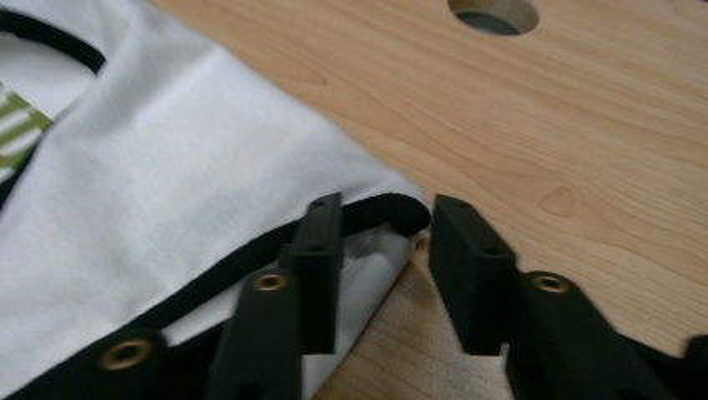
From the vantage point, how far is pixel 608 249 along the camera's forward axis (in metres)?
0.12

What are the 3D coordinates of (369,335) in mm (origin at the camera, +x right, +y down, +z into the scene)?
(5, 39, 103)

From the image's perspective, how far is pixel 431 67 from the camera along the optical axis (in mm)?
168

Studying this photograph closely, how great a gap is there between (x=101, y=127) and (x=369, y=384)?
120 millimetres

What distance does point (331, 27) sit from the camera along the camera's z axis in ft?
0.59

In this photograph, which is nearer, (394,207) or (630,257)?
(394,207)

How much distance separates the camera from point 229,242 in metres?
0.11

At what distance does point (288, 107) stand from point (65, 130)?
0.244 feet

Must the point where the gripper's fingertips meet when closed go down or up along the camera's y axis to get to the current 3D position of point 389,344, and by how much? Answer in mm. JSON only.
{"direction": "down", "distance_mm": 32}

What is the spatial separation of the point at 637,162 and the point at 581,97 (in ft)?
0.12

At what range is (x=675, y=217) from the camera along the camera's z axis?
131mm

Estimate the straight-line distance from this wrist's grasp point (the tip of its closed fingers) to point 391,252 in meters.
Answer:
0.02

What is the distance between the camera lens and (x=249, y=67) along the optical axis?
160 mm

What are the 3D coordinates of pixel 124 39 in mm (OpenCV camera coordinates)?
(-87, -62, 137)

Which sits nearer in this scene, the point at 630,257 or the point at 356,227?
the point at 356,227

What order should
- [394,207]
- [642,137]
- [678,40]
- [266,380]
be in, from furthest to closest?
[678,40]
[642,137]
[394,207]
[266,380]

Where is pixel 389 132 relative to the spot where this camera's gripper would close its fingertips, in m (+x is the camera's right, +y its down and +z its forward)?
(0.006, -0.035, 0.032)

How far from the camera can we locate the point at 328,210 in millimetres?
87

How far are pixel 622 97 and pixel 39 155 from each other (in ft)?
0.76

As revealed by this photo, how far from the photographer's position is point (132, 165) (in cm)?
12.1

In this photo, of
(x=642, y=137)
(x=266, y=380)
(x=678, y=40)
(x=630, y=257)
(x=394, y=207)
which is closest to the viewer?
(x=266, y=380)

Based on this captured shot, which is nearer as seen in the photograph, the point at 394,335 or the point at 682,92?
the point at 394,335

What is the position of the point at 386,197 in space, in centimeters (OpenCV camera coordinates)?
(0.9, -0.1, 9.3)

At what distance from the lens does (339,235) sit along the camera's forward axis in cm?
8.0

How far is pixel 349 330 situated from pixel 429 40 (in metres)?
0.14

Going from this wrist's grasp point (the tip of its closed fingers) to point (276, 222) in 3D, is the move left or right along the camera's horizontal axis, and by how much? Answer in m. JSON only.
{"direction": "left", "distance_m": 0.030}

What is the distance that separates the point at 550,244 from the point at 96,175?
15.2 centimetres
